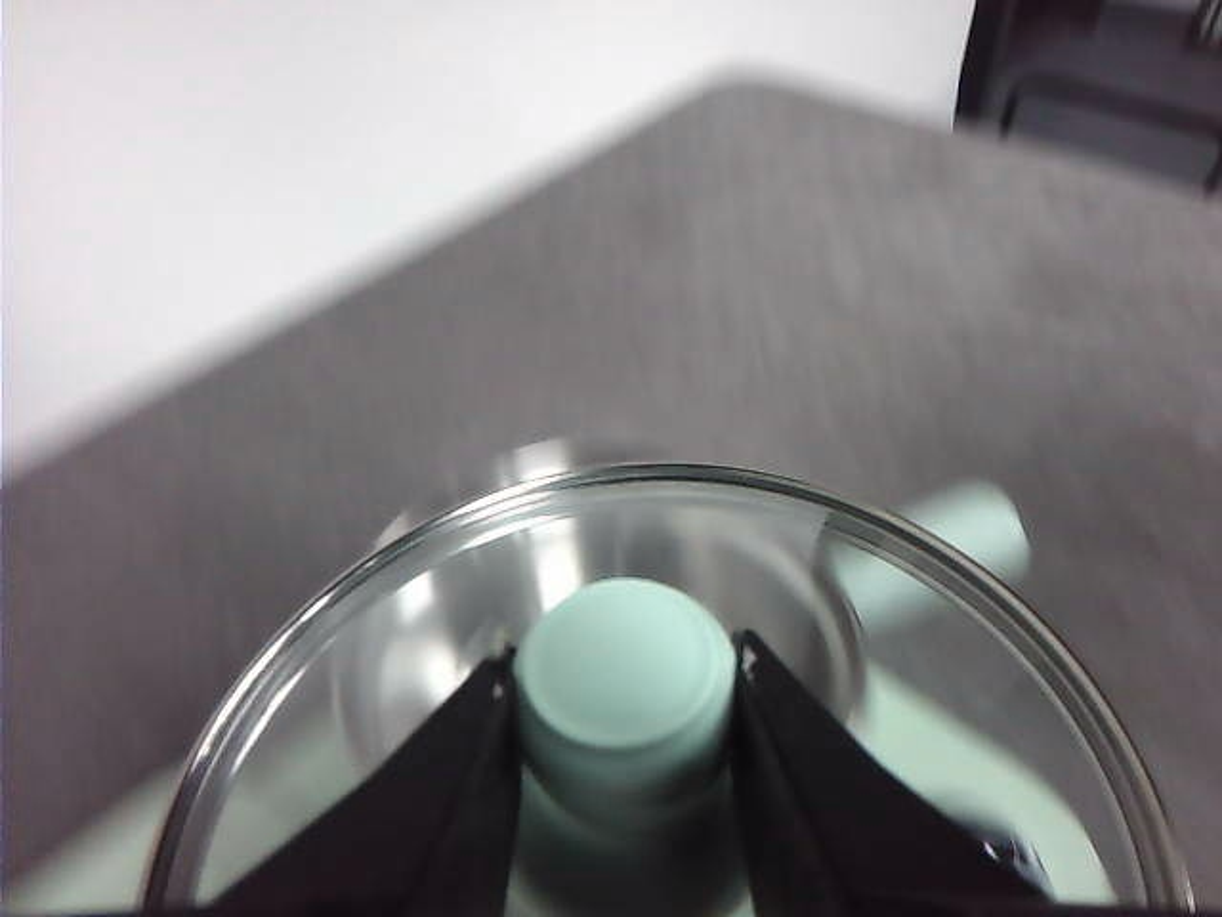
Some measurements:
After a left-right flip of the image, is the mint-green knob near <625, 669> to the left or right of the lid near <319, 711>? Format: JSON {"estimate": "left"}
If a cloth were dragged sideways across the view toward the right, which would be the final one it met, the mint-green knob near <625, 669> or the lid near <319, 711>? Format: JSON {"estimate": "the mint-green knob"}
